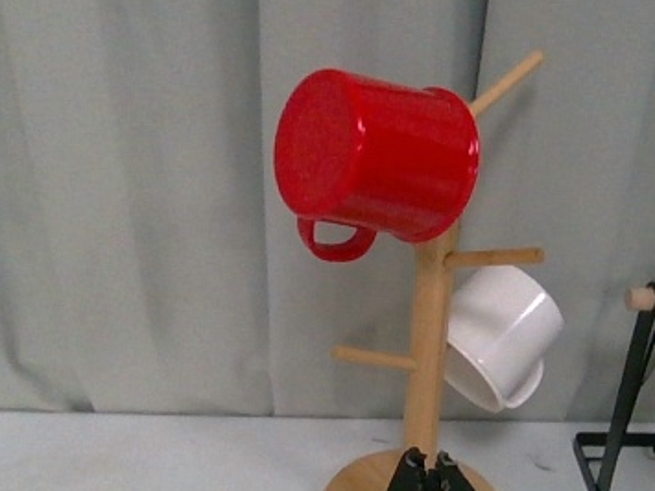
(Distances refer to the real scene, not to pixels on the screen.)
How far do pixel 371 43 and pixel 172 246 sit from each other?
7.23 inches

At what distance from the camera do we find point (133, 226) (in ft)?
1.55

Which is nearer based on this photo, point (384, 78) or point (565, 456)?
point (384, 78)

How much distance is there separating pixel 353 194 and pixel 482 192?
161 mm

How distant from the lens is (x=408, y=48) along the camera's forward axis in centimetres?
41.4

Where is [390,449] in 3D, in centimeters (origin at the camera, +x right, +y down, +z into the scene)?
(4.8, 15.6, 55.2)

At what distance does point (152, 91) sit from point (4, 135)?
10.1 cm

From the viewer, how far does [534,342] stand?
0.43 m

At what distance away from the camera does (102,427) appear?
578mm

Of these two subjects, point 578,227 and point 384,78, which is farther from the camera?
point 578,227

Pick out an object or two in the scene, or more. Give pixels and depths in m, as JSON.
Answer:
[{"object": "wooden mug tree", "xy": [423, 368], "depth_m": 0.413}]

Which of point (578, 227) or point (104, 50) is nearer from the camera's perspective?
point (104, 50)

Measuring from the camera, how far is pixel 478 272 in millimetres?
462

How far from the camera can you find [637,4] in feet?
1.30

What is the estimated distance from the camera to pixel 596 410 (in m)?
0.57

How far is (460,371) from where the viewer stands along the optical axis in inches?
17.63

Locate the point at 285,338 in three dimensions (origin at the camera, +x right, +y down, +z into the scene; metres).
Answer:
(-0.030, 0.066, 0.517)

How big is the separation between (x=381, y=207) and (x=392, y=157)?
23mm
